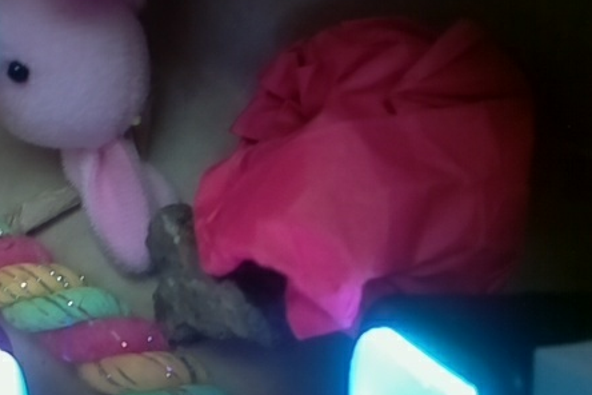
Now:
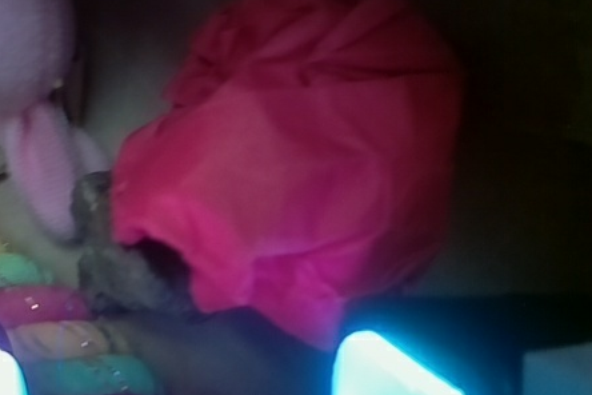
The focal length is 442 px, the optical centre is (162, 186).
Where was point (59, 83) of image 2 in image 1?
[137, 121]
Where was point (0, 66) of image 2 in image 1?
[87, 106]
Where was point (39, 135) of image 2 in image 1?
[115, 171]
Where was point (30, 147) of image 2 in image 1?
[105, 182]
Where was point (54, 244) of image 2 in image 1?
[122, 276]
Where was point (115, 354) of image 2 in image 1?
[197, 384]
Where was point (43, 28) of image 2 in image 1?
[127, 70]
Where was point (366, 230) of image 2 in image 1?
[462, 247]
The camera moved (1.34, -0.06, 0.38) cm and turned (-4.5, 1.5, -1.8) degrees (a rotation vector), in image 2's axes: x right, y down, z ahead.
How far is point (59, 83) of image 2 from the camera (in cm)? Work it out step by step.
In image 1: (137, 121)
Lens distortion: small
Without the rotation = (137, 121) rotated by (4.5, -1.5, 1.8) degrees = (128, 84)
Shift in x = 128 − 59 = 69 px
Pixels from centre = 128 − 162 = -34 px
Depth = (focal length × move right − pixels from centre × move ahead) / shift = (442 × 1.34 − (-34) × 0.38) / 69 = (592.28 − (-12.92)) / 69 = 605.2 / 69 = 8.8 cm
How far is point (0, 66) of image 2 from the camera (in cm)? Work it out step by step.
In image 1: (87, 106)
Lens distortion: small
Without the rotation = (87, 106) rotated by (4.5, -1.5, 1.8) degrees = (77, 67)
Shift in x = 77 − 0 = 77 px
Pixels from centre = 77 − 162 = -85 px
Depth = (focal length × move right − pixels from centre × move ahead) / shift = (442 × 1.34 − (-85) × 0.38) / 77 = (592.28 − (-32.3)) / 77 = 624.58 / 77 = 8.1 cm
